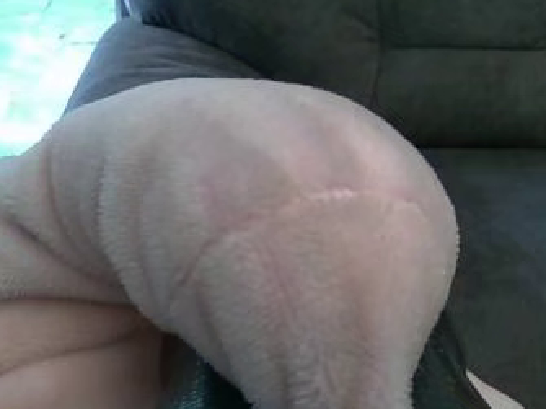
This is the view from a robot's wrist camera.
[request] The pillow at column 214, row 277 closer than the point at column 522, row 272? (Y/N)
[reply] Y.
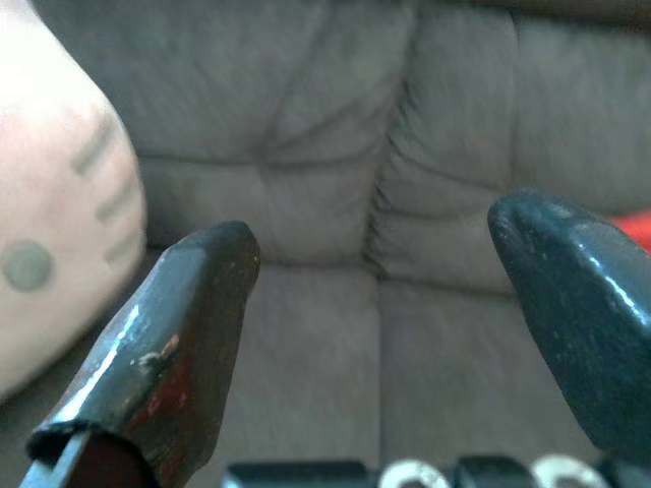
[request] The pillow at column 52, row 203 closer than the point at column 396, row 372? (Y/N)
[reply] Y.
